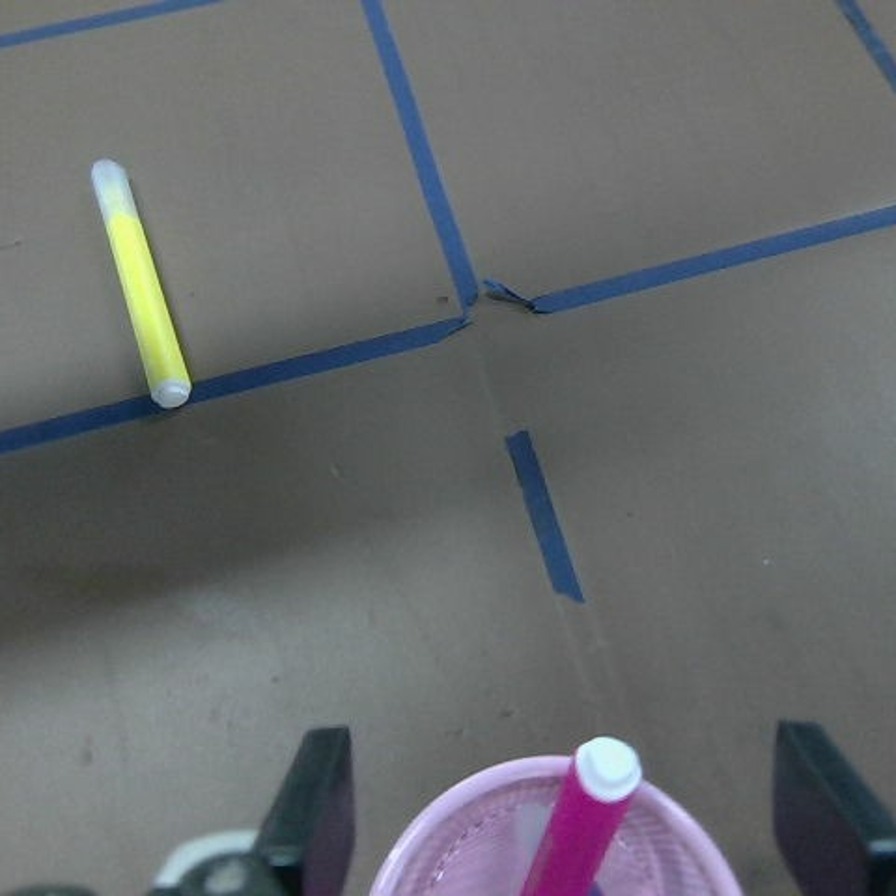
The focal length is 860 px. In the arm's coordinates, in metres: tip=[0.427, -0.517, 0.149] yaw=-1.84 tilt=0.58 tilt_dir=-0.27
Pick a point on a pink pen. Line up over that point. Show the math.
Pink pen: pixel (602, 779)
Going straight down, the gripper lands at: (548, 797)
Error right in the picture ≈ 0.012 m
Error up in the picture ≈ 0.002 m
Picture right, in the arm's axes = (cos(yaw), sin(yaw)) = (cos(-1.84), sin(-1.84)) = (-0.266, -0.964)
Picture up, in the arm's axes = (-sin(yaw), cos(yaw)) = (0.964, -0.266)
Move = error right × picture right + error up × picture up = 0.012 × (-0.266, -0.964) + 0.002 × (0.964, -0.266) = (-0.001, -0.012) m
Target = tip + move = (0.427, -0.517) + (-0.001, -0.012) = (0.426, -0.529) m
Length of the move = √((-0.001)² + (-0.012)²) = 0.012 m
Lined up already (within 0.02 m)? 0.012 < 0.02, so yes
